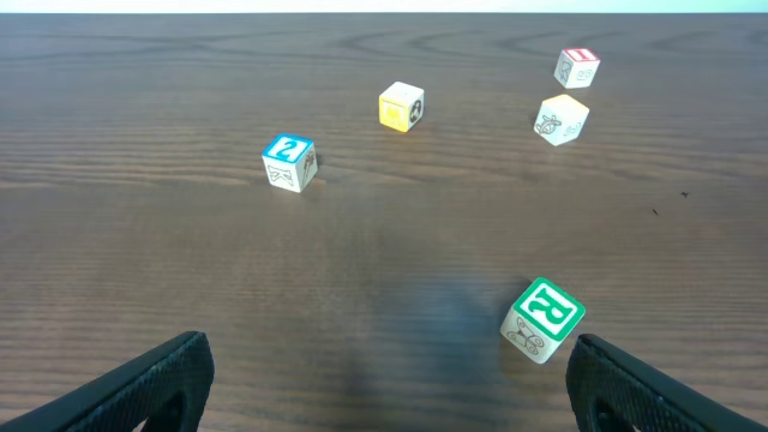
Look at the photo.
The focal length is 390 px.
The real-world width of the pale block located at (289, 156) is close to 3.9 cm.
Relative to the camera, the pale block located at (289, 156) sits at a depth of 28.6 cm.
